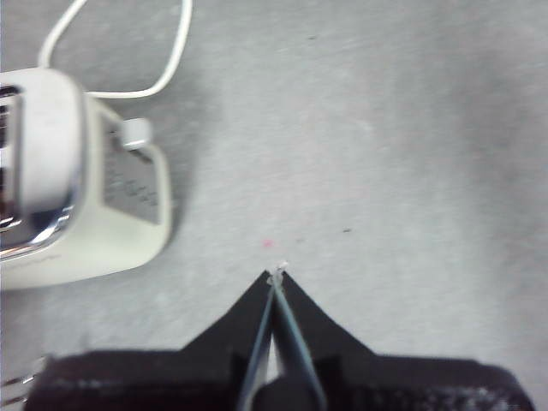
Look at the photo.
Q1. Tell me the sideways distance I'd have to cover to line up with the toaster.
A. right: 143 mm B. left: 143 mm
A1. B

Q2. In the approach direction, what's the distance between the fingertips and the toaster?
A. 463 mm B. 265 mm C. 87 mm D. 151 mm
A2. D

